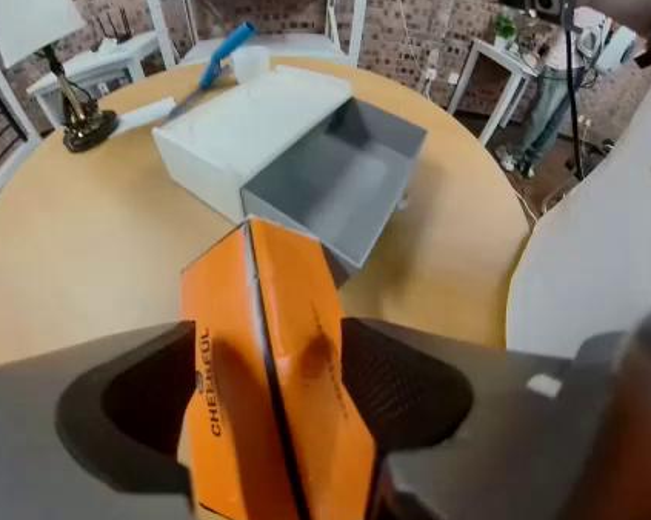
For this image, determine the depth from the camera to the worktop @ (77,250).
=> Maybe 18.1 cm.
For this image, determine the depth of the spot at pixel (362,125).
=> Maybe 32.4 cm.
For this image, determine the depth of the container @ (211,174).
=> Maybe 19.3 cm.
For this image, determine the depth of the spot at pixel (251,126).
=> Maybe 21.3 cm.
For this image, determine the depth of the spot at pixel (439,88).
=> Maybe 158.5 cm.
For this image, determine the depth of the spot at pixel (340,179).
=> Maybe 29.1 cm.
